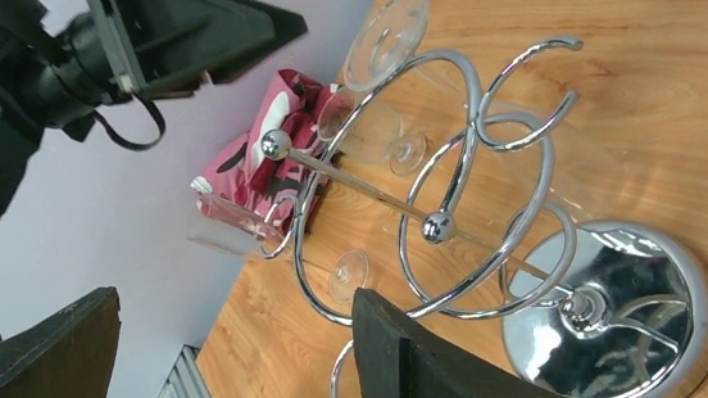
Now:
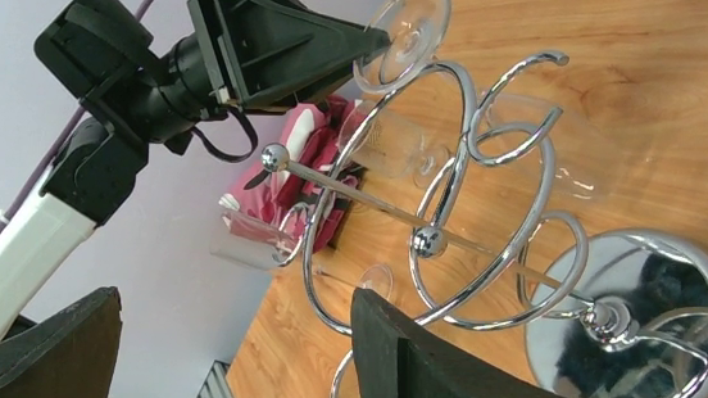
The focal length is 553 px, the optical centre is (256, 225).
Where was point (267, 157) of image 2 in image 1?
[268, 143]
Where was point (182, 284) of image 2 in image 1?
[152, 268]
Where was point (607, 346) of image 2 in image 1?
[580, 333]
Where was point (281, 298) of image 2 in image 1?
[253, 283]
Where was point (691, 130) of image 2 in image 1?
[668, 124]
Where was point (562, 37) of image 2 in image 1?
[541, 28]
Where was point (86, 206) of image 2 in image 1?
moved
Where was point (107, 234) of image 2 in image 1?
[75, 216]
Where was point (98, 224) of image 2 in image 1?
moved
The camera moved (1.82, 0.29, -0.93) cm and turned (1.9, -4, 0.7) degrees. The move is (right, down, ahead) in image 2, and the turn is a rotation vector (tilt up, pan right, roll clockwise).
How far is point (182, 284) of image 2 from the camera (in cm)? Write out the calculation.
Match in image 1: (152, 268)
Lens distortion: small
Without the rotation = (152, 268) rotated by (-1.9, 4, -0.7) degrees = (192, 287)
Shift in x = 192 - 182 = 10 px
Pixels from centre = 192 - 256 = -64 px
Depth = (focal length · move right - pixels from centre · move ahead) / shift = (553 · 1.82 - (-64) · (-0.93)) / 10 = (1006.46 - 59.52) / 10 = 946.94 / 10 = 94.7 cm
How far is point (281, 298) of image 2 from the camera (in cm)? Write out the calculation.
Match in image 1: (253, 283)
Lens distortion: small
Without the rotation = (253, 283) rotated by (-1.9, 4, -0.7) degrees = (293, 302)
Shift in x = 293 - 281 = 12 px
Pixels from centre = 293 - 256 = 37 px
Depth = (focal length · move right - pixels from centre · move ahead) / shift = (553 · 1.82 - 37 · (-0.93)) / 12 = (1006.46 - (-34.41)) / 12 = 1040.87 / 12 = 86.7 cm
